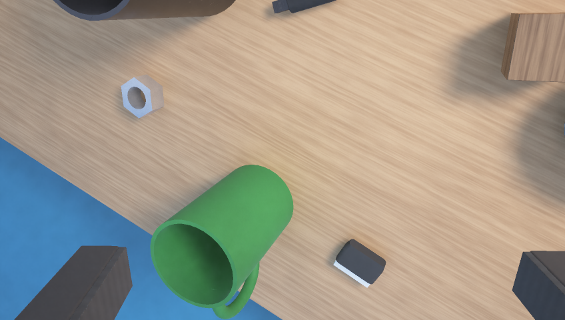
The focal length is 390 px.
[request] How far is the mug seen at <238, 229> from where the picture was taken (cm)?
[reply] Approximately 26.5 cm
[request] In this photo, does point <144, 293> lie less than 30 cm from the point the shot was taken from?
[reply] No
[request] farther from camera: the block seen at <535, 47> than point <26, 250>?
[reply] No
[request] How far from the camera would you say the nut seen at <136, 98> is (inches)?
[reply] Approximately 14.2 in
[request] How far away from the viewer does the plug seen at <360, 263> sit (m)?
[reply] Approximately 0.323 m
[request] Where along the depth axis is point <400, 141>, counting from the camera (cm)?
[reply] Approximately 28.7 cm
